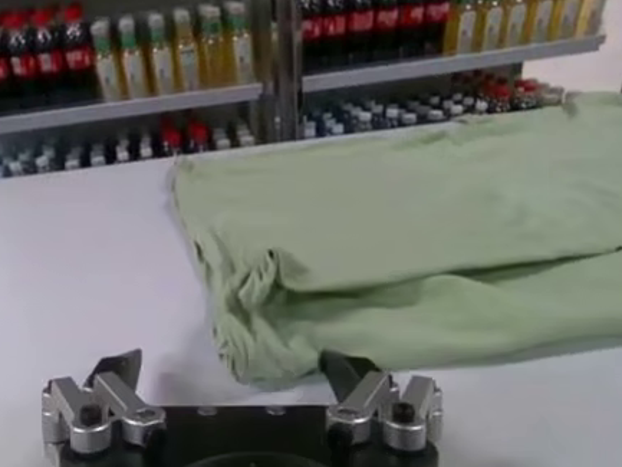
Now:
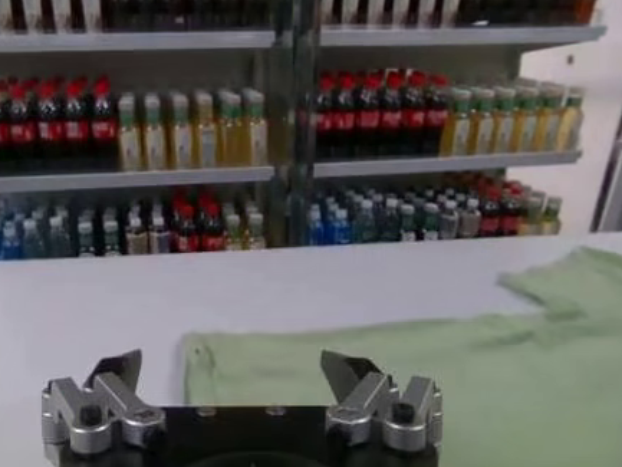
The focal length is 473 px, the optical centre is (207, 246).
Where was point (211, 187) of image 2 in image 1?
[200, 112]
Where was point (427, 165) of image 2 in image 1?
[430, 68]
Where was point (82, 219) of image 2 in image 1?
[70, 157]
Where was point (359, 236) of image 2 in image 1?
hidden
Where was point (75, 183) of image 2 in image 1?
[55, 118]
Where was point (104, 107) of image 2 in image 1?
[76, 34]
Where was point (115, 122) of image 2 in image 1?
[90, 50]
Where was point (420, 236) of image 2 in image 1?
hidden
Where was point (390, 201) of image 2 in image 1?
[390, 112]
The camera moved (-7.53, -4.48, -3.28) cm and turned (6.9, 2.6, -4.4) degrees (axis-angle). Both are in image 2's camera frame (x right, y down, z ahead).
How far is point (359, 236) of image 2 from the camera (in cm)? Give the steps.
Same point in image 1: hidden, so can't triangulate
Estimated depth ≈ 146.3 cm
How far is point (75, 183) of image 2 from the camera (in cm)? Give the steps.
Same point in image 1: (55, 118)
Lens distortion: small
Without the rotation = (55, 118) rotated by (-6.9, -2.6, 4.4) degrees = (43, 164)
Disparity in x = 43 - 75 = -32 px
Pixels from centre = 43 - 207 = -164 px
Depth = (focal length · move right - pixels from centre · move ahead) / disparity = (473 · (-7.53) - (-164) · (-3.28)) / (-32) = (-3561.69 - 537.92) / (-32) = -4099.61 / (-32) = 128.1 cm
